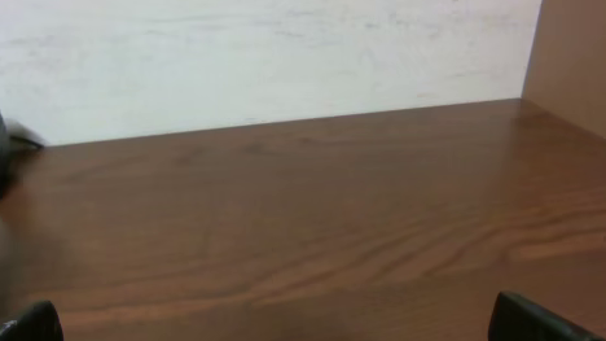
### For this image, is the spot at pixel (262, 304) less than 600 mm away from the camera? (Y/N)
Y

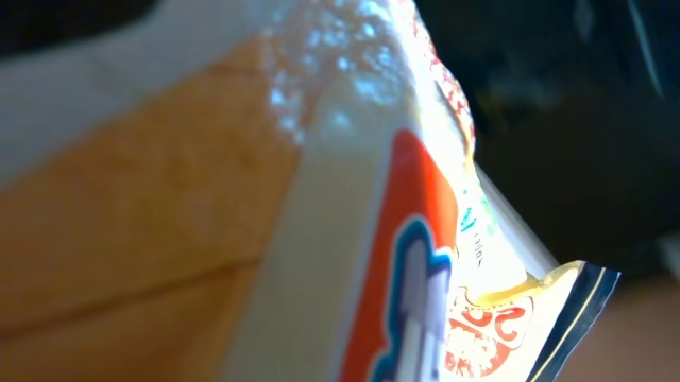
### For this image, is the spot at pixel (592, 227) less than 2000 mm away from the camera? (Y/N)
Y

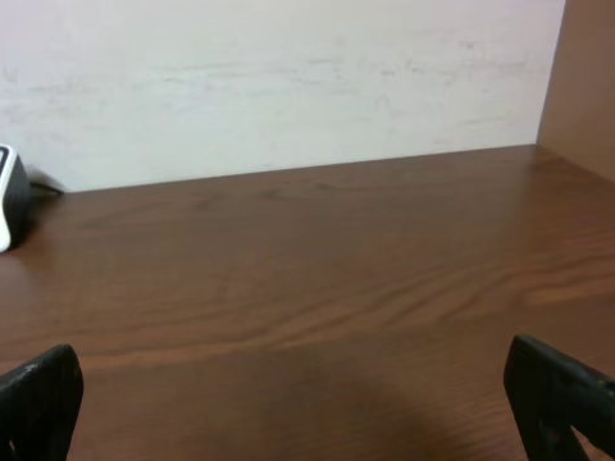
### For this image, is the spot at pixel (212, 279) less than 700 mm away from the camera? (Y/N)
Y

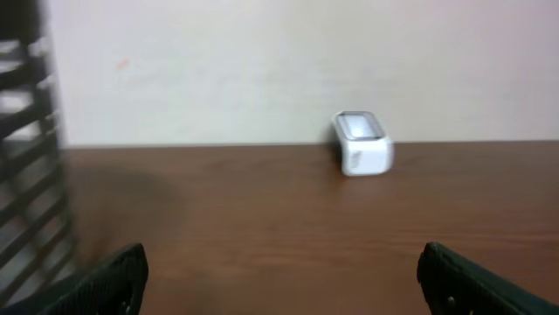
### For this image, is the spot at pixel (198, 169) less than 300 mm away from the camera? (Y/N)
N

